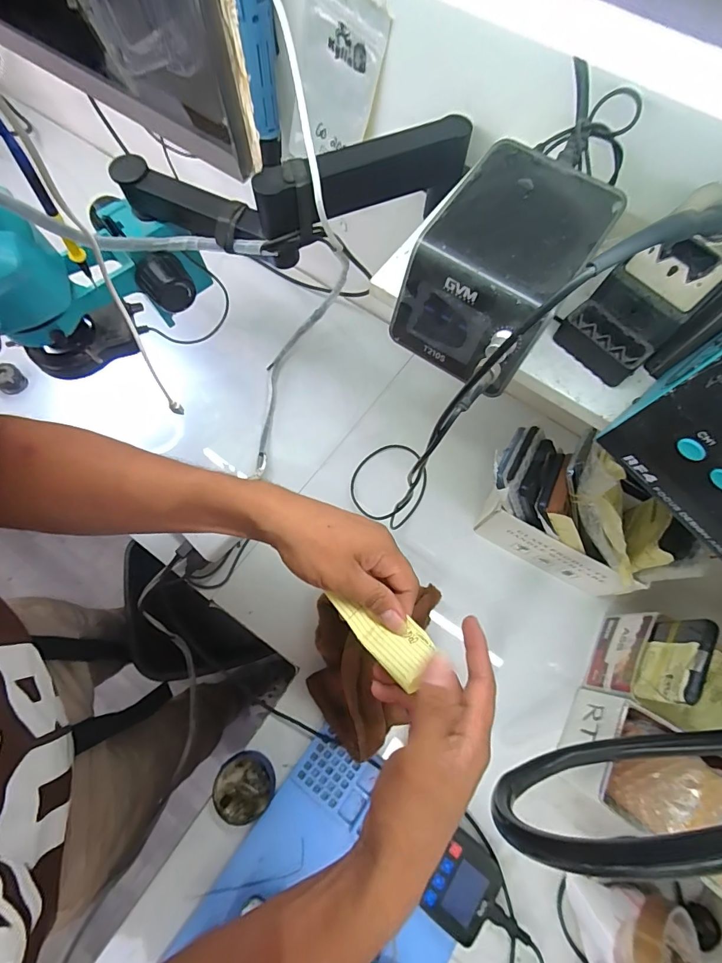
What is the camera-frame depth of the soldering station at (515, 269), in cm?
27.0
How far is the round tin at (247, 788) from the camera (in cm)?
43.6
